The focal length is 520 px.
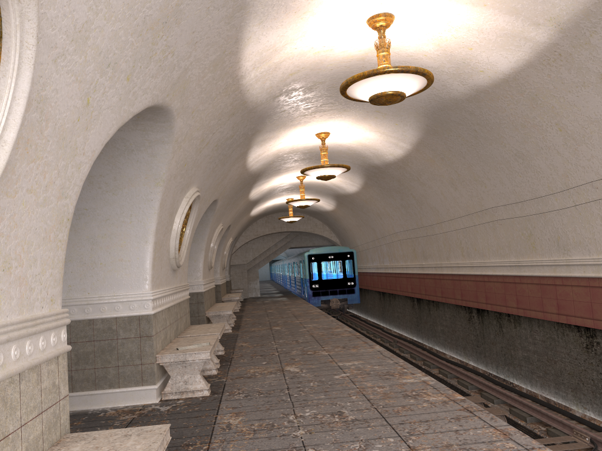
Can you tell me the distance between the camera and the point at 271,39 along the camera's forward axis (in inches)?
207

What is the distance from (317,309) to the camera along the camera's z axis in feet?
53.5

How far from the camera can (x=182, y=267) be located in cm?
845

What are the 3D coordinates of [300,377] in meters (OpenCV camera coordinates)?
(0.00, 1.91, 6.51)

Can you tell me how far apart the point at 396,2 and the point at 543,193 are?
150 inches

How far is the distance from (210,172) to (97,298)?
9.66ft

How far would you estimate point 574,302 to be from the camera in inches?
287

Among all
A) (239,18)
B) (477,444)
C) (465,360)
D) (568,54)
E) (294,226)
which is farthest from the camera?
(294,226)

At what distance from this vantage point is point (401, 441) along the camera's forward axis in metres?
3.99

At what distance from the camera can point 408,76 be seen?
17.3 ft

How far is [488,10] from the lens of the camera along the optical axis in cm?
532

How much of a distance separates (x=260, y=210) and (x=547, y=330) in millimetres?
14004

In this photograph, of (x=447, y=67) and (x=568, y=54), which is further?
(x=447, y=67)

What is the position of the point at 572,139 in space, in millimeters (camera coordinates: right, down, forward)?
(3331, -1055, 6388)

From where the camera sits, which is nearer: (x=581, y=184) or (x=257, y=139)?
(x=581, y=184)

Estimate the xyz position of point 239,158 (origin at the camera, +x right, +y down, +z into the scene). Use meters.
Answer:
(-1.11, -1.20, 9.39)

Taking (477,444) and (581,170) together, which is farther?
(581,170)

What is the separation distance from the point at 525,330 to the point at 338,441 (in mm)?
5937

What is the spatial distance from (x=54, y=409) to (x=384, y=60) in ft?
14.7

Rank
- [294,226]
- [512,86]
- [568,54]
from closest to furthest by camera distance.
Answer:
[568,54], [512,86], [294,226]

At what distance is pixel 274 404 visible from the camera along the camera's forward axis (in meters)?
5.32

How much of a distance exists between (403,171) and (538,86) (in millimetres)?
5506

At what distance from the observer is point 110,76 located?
10.4 ft
